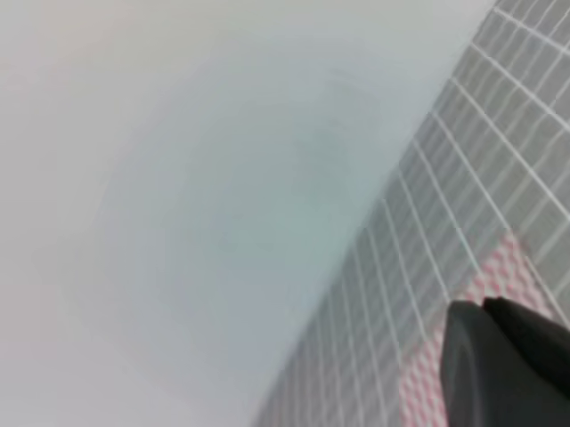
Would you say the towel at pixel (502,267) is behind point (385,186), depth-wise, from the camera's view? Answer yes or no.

no

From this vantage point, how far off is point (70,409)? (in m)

approx. 1.004 m

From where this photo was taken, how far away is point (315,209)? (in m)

approx. 0.813 m

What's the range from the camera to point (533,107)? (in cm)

approx. 50.2 cm

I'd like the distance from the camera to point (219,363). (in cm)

approx. 96.8 cm

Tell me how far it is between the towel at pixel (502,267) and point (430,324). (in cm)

approx. 11.0 cm

